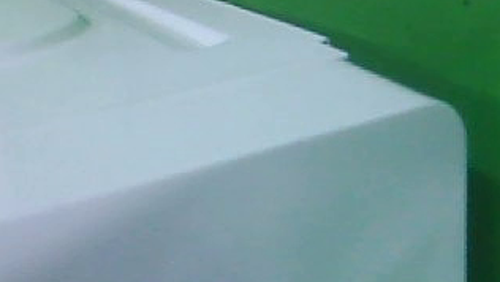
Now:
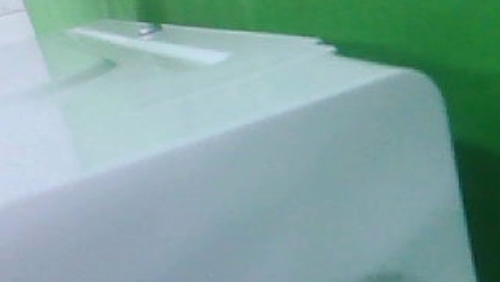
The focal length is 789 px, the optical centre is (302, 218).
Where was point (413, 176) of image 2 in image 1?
[422, 208]
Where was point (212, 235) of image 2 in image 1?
[223, 259]
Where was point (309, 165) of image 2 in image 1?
[325, 193]
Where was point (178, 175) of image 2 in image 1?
[196, 198]
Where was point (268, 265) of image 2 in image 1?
out of view
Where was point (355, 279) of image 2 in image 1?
out of view
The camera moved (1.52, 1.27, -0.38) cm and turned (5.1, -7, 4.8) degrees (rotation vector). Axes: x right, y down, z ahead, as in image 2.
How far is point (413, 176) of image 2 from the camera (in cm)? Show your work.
Same point in image 1: (422, 208)
Lens distortion: small
Without the rotation = (422, 208) rotated by (-5.1, 7, -4.8) degrees = (525, 265)
Disparity in x = 525 − 413 = 112 px
Pixels from centre = 525 − 302 = 223 px
Depth = (focal length × move right − pixels from centre × move ahead) ÷ disparity = (789 × 1.52 − 223 × (-0.38)) ÷ 112 = (1199.28 − (-84.74)) ÷ 112 = 1284.02 ÷ 112 = 11.5 cm
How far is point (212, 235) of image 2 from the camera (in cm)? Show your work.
Same point in image 1: (223, 259)
Lens distortion: small
Without the rotation = (223, 259) rotated by (-5.1, 7, -4.8) degrees = (326, 332)
Disparity in x = 326 − 212 = 114 px
Pixels from centre = 326 − 302 = 24 px
Depth = (focal length × move right − pixels from centre × move ahead) ÷ disparity = (789 × 1.52 − 24 × (-0.38)) ÷ 114 = (1199.28 − (-9.12)) ÷ 114 = 1208.4 ÷ 114 = 10.6 cm
